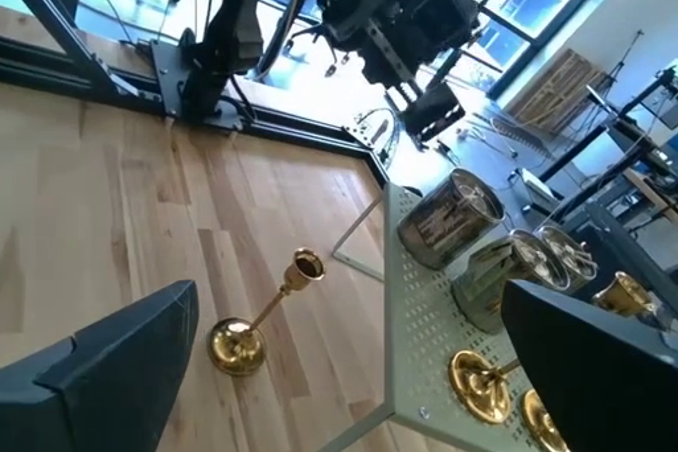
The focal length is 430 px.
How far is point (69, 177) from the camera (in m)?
0.501
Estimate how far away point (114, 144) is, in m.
0.574
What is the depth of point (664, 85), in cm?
300.3
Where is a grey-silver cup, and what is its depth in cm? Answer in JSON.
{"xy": [459, 213], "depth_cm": 43.4}
